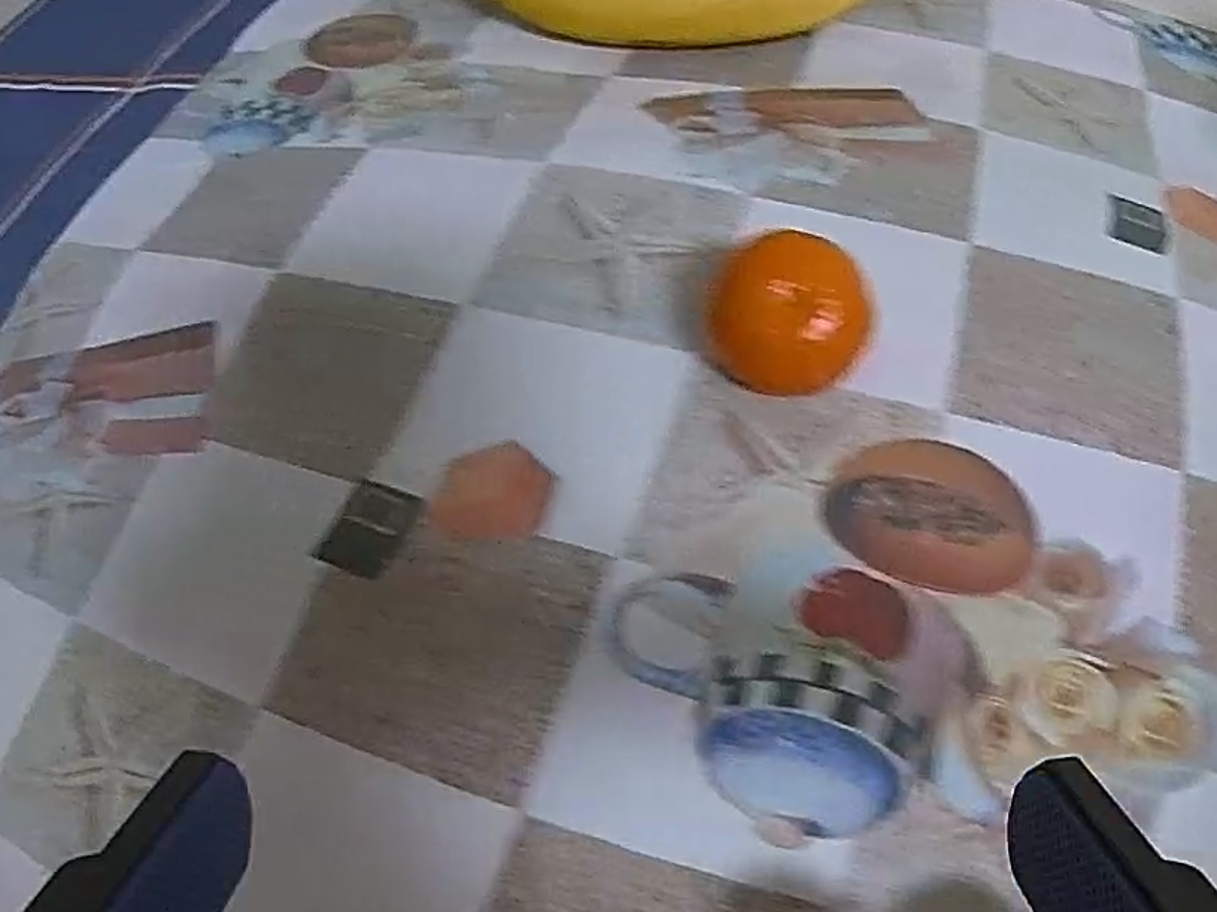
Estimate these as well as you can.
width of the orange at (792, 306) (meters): 0.037
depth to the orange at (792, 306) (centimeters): 20.3
